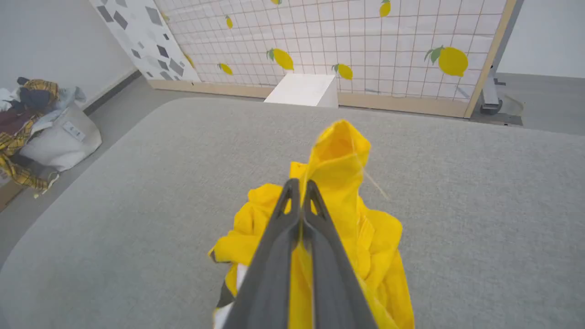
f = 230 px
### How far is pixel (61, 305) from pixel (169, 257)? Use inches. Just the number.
6.7

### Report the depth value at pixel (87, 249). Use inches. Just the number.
12.4

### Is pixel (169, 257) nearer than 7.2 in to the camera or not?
nope

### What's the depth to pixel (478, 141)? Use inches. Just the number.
11.3

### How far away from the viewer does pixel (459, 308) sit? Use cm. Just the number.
17.8

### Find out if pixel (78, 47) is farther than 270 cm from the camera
nope

